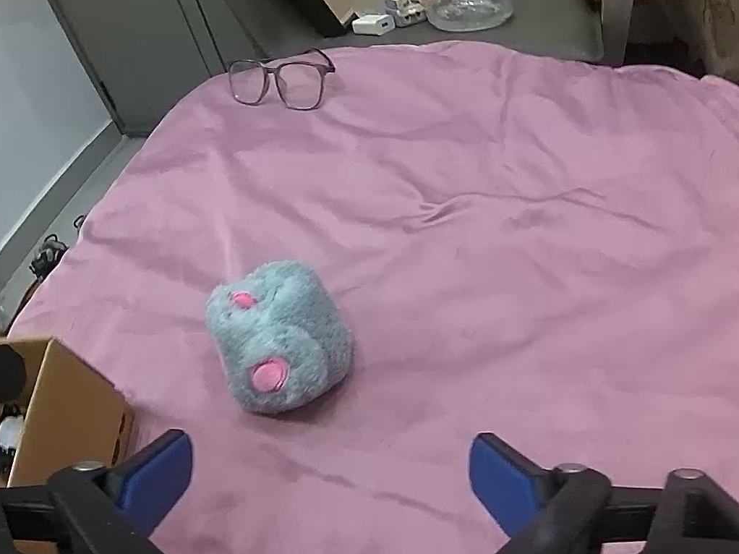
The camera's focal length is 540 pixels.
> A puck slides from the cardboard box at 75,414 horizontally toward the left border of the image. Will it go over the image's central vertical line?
no
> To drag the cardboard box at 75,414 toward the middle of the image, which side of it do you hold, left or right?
right
